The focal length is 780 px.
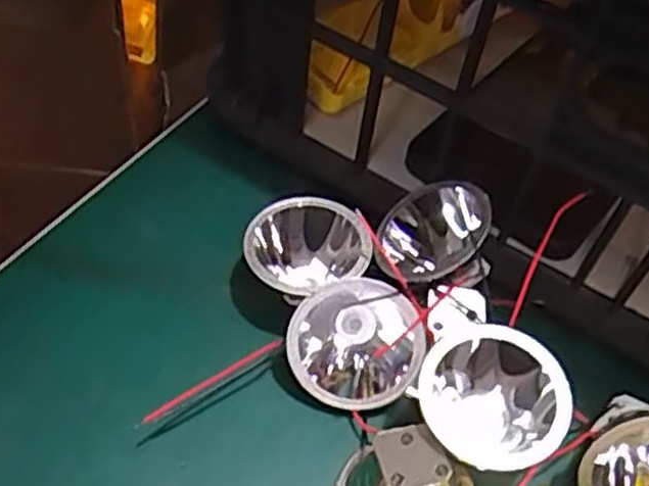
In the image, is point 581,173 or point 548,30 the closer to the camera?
point 548,30

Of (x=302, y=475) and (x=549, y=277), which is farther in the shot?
(x=549, y=277)

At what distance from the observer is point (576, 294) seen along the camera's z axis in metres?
0.300

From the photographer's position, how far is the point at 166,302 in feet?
0.952

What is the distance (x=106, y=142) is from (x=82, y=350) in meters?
0.290

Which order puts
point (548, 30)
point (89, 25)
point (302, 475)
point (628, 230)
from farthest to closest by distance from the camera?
point (89, 25), point (628, 230), point (302, 475), point (548, 30)

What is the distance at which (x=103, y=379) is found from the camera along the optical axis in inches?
10.49

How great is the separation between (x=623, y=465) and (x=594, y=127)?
4.38 inches

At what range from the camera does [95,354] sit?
0.893 ft

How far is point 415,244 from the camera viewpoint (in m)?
0.290

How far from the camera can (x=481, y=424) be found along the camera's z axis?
0.827ft

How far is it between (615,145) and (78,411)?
194 millimetres

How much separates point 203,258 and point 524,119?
0.130m

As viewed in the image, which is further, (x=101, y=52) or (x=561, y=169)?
(x=101, y=52)

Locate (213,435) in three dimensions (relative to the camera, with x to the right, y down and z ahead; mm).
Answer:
(-37, 64, 259)

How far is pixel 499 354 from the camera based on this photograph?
0.814 feet

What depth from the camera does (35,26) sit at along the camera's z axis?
46.9 centimetres

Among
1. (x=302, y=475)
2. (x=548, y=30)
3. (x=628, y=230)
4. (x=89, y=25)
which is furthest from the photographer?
(x=89, y=25)

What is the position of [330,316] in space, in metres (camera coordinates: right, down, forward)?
(0.002, 0.026, 0.280)

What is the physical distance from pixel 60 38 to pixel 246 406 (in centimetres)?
30.6

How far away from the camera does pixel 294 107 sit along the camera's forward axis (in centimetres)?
33.2

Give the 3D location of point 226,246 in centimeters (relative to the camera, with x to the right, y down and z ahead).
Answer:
(-3.8, 0.1, 30.3)

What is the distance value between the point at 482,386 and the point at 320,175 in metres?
0.115
